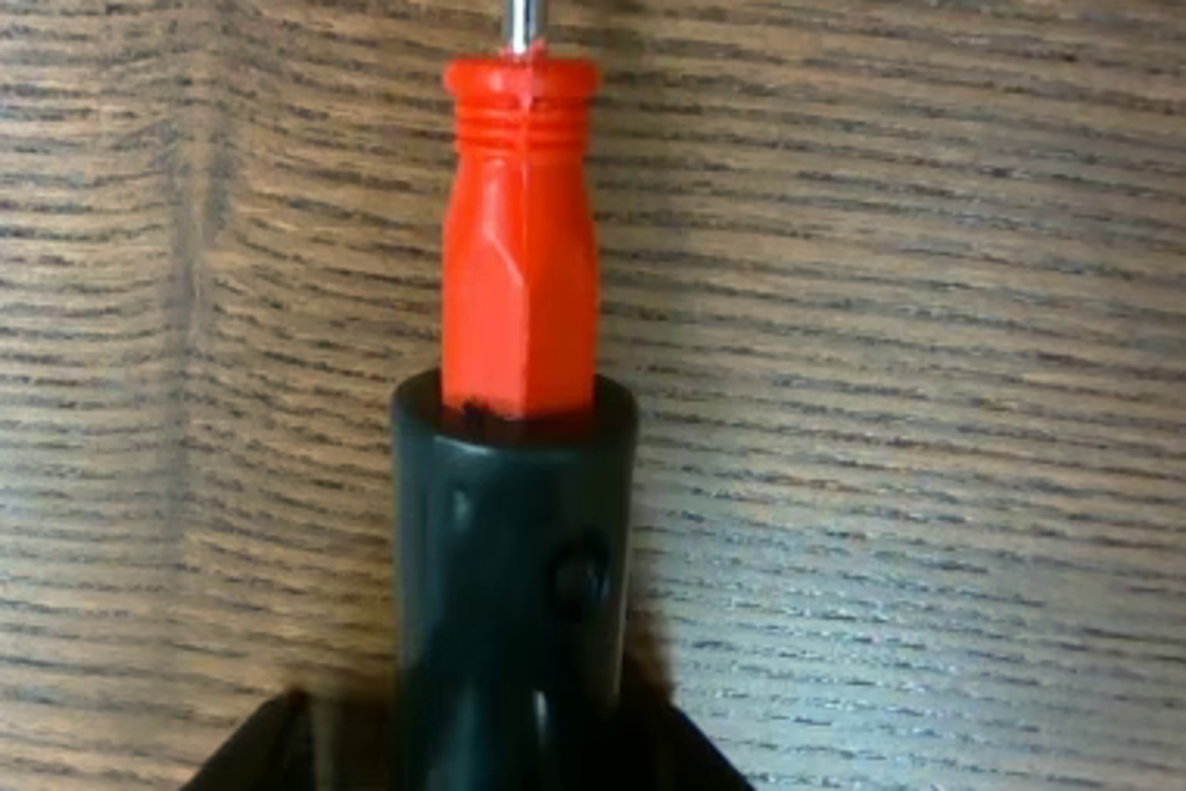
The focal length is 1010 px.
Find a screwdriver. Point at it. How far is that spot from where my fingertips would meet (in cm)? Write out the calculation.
Where the fingertips would meet: pixel (471, 750), depth ~ 9.5 cm
Screwdriver: pixel (515, 425), depth ~ 7.0 cm
Ahead = object depth - fingertip depth = 7.0 - 9.5 = -2.5 cm
Right of the fingertips ~ 0.3 cm
Down from the fingertips ~ -3.2 cm
Distance = sqrt(ahead**2 + right**2 + down**2) = sqrt((-2.5)**2 + 0.3**2 + (-3.2)**2) = 4.1 cm
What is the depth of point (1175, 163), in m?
0.077
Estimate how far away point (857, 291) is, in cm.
8.1
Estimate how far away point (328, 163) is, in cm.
7.7
